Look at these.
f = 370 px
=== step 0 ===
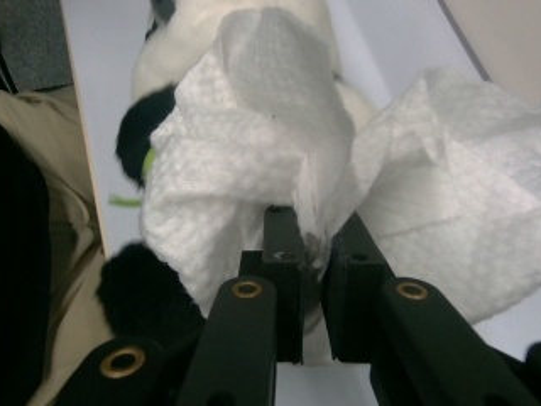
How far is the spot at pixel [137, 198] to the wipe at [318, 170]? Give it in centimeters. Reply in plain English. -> Taking depth into account, the spot at pixel [137, 198] and the wipe at [318, 170] are 19.6 centimeters apart.
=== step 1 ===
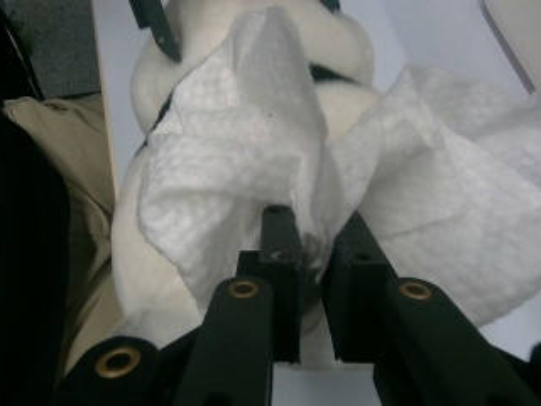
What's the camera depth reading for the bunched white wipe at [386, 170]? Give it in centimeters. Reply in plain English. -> Measured from the camera, the bunched white wipe at [386, 170] is 11.2 centimeters away.
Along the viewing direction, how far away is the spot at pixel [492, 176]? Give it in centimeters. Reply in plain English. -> Relative to the camera, the spot at pixel [492, 176] sits at a depth of 10.8 centimeters.
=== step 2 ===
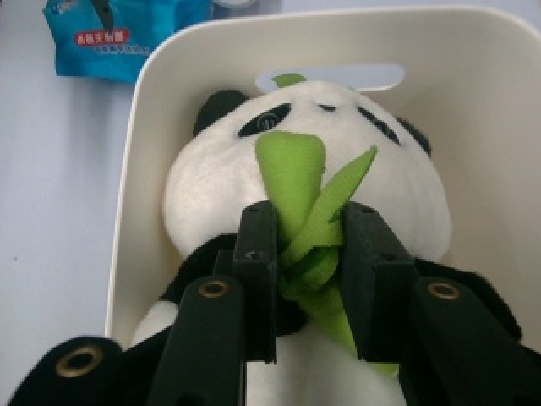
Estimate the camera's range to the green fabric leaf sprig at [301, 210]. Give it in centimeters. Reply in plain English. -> In camera coordinates, the green fabric leaf sprig at [301, 210] has a depth of 10.5 centimeters.
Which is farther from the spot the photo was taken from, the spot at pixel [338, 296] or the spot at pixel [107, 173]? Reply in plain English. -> Out of the spot at pixel [338, 296] and the spot at pixel [107, 173], the one further from the camera is the spot at pixel [107, 173].
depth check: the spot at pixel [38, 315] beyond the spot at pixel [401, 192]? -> yes
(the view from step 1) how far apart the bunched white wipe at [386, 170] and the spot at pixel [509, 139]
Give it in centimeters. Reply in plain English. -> Taking depth into account, the bunched white wipe at [386, 170] and the spot at pixel [509, 139] are 4.2 centimeters apart.
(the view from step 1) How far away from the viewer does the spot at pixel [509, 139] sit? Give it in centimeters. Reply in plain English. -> The camera sees the spot at pixel [509, 139] at a depth of 11.6 centimeters.
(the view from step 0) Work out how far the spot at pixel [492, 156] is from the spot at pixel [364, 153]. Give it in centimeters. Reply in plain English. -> The spot at pixel [492, 156] and the spot at pixel [364, 153] sit about 4.2 centimeters from each other.
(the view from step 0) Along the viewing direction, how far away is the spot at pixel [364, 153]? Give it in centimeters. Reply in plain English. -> The camera is separated from the spot at pixel [364, 153] by 9.9 centimeters.
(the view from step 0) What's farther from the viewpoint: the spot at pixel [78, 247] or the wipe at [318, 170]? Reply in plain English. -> Between the spot at pixel [78, 247] and the wipe at [318, 170], the object deeper in the scene is the spot at pixel [78, 247].
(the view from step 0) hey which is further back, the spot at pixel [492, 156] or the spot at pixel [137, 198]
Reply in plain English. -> Of the spot at pixel [492, 156] and the spot at pixel [137, 198], the more remote from the camera is the spot at pixel [137, 198].
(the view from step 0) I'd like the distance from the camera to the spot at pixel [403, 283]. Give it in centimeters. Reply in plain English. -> Measured from the camera, the spot at pixel [403, 283] is 7.2 centimeters away.
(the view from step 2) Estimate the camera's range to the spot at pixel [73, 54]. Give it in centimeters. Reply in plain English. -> The estimated depth of the spot at pixel [73, 54] from the camera is 29.5 centimeters.
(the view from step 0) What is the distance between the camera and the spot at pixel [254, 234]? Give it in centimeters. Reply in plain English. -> In camera coordinates, the spot at pixel [254, 234] has a depth of 11.8 centimeters.
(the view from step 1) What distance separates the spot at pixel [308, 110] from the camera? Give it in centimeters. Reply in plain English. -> From the lens, the spot at pixel [308, 110] is about 9.8 centimeters away.
